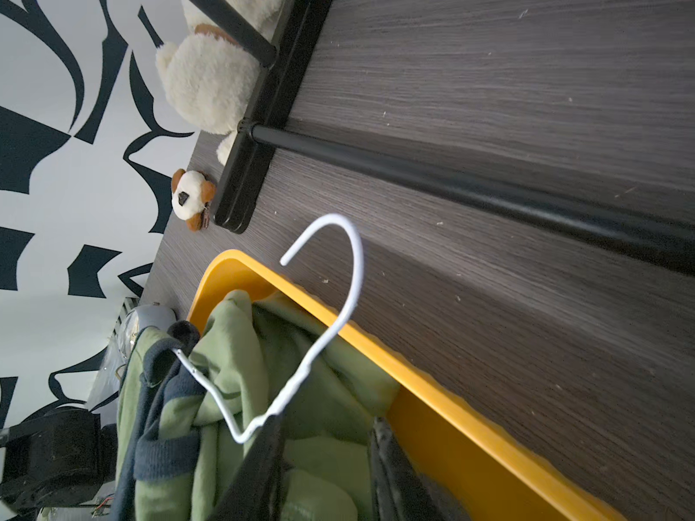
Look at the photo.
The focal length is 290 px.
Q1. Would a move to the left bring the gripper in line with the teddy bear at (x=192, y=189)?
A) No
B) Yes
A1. B)

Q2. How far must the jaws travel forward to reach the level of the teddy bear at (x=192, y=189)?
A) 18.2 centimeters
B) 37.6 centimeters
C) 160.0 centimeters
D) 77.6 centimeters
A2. B)

